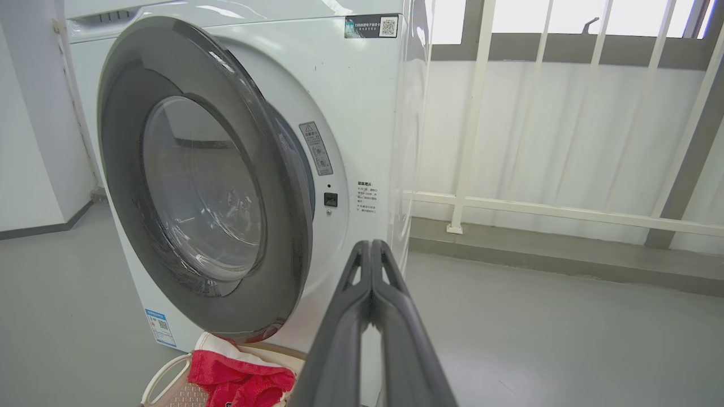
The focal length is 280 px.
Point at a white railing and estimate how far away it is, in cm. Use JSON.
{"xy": [461, 201], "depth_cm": 116.5}
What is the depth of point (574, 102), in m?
1.024
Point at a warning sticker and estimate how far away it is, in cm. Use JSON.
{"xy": [307, 128], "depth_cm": 41.0}
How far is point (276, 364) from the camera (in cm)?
53.7
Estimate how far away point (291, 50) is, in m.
0.366
